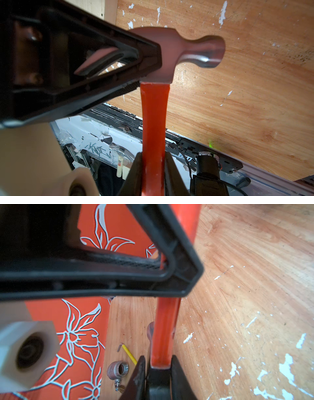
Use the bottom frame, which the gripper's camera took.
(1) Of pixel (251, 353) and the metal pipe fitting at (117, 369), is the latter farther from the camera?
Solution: yes
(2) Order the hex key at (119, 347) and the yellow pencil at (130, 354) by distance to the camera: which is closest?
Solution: the yellow pencil
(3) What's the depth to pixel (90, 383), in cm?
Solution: 41.2 cm
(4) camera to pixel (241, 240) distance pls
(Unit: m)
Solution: 0.234 m
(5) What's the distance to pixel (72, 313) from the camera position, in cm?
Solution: 49.6 cm
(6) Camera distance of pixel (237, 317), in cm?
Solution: 19.3 cm
